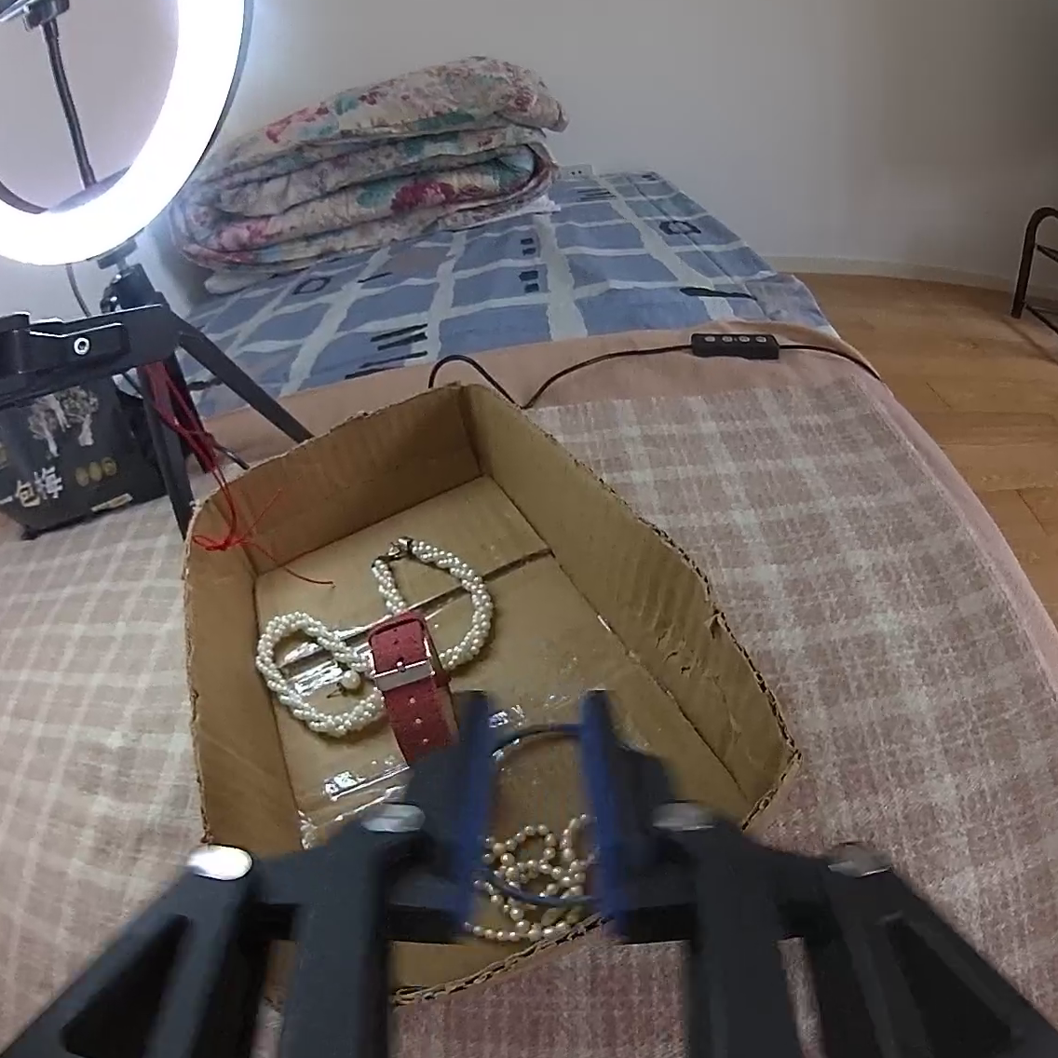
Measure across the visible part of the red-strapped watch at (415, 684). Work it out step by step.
Physical size ~ 2.2 cm
Edges: (382, 697), (445, 674)
Size in pixels = sqrt((445 - 382)**2 + (697 - 674)**2) = 67 px
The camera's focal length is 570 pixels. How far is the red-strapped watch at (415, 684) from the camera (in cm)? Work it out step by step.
Depth = focal length * physical size / size in pixels = 570 * 2.2 / 67 = 18.7 cm
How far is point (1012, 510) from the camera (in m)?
0.669
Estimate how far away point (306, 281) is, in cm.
82.4
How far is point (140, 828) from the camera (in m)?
0.202
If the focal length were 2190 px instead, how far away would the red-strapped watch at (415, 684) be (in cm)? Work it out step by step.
Depth = focal length * physical size / size in pixels = 2190 * 2.2 / 67 = 71.9 cm
